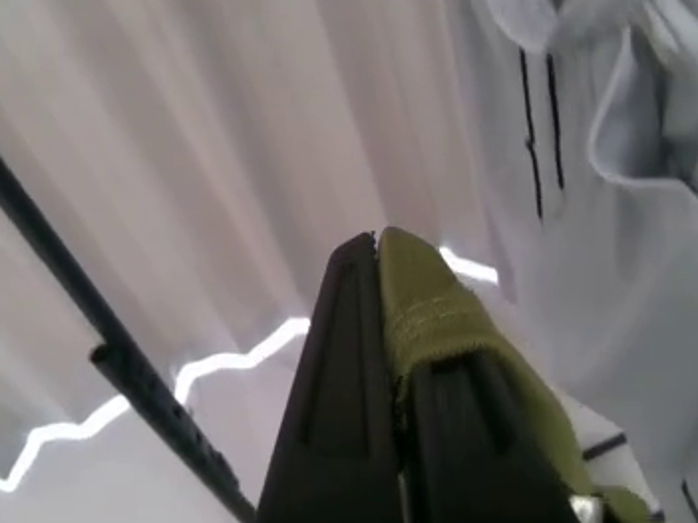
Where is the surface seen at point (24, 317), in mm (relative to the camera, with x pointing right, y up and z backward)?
(-640, -110, -1235)

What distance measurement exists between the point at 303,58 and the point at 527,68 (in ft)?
2.22

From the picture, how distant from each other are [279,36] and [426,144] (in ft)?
1.23

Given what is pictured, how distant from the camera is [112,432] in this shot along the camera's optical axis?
140.8 centimetres

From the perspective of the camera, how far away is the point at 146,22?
998 mm

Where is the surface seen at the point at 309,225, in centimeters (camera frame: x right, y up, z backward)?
(-8.4, 7.4, -133.1)

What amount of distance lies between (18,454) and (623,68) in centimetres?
146.5

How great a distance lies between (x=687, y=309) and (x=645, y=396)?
0.437 feet

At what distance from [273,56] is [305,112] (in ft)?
0.40

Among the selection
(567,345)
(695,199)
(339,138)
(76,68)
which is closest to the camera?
(695,199)

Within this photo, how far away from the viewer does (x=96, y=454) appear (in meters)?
1.38

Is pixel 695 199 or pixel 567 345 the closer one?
pixel 695 199

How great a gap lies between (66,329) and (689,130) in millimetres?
1197

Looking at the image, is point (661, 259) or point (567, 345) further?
point (567, 345)

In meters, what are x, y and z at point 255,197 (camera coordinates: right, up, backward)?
(-0.184, 0.124, -1.250)

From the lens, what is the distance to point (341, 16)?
3.584 feet

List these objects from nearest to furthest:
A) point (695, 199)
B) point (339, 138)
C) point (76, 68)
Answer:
1. point (695, 199)
2. point (76, 68)
3. point (339, 138)

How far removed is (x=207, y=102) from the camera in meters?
1.11

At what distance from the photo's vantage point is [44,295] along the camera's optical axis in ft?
3.98

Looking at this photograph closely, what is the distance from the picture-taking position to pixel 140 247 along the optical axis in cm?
123.1

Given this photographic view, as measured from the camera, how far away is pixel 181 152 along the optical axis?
1145mm

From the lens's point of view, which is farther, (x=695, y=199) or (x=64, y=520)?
(x=64, y=520)

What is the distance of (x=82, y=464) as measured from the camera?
1363 millimetres
